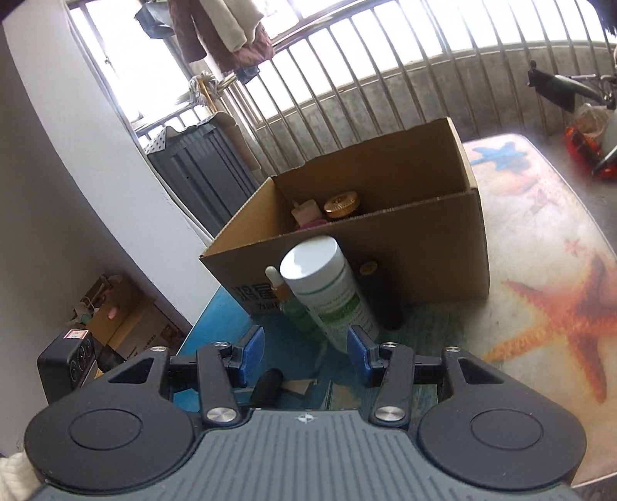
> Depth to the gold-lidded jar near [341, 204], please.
It's roughly 16.5 in from the lens.
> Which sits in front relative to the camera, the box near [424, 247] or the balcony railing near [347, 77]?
Should be the box.
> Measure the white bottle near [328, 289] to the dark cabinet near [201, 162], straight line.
About 47.0 in.
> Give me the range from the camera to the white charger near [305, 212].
It's 17.9 in away.
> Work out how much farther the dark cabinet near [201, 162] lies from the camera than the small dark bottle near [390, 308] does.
37.1 in more distance.
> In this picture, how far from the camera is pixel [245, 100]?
Close to 72.7 in.
